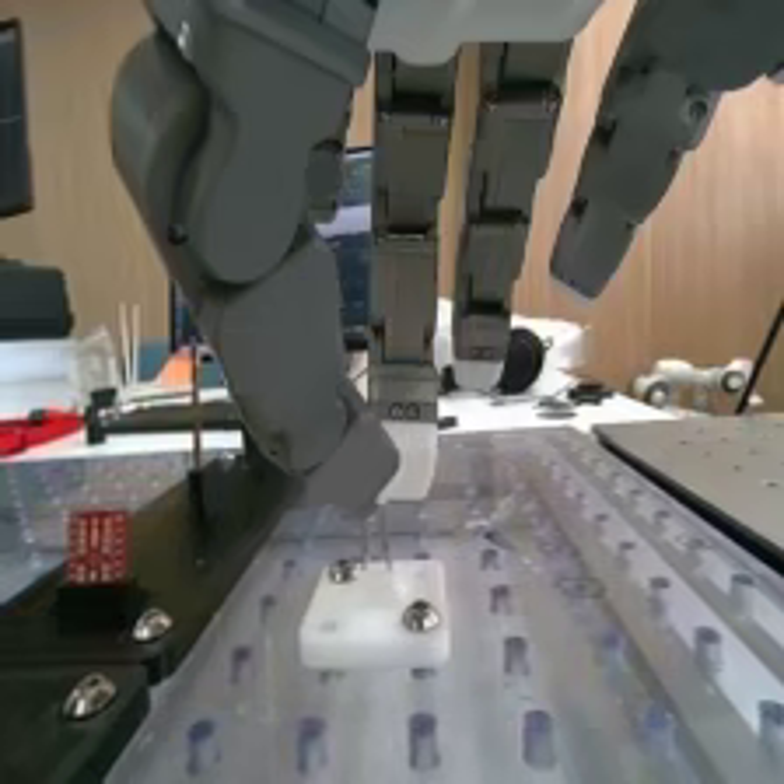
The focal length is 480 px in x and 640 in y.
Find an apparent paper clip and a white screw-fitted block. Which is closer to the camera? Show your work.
Apparent paper clip: at (383, 533), depth: about 20.1 cm
White screw-fitted block: at (365, 638), depth: about 12.3 cm
Depths: 12.3 < 20.1
Answer: white screw-fitted block
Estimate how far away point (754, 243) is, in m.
2.469
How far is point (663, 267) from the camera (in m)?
2.454
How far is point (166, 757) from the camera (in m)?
0.101
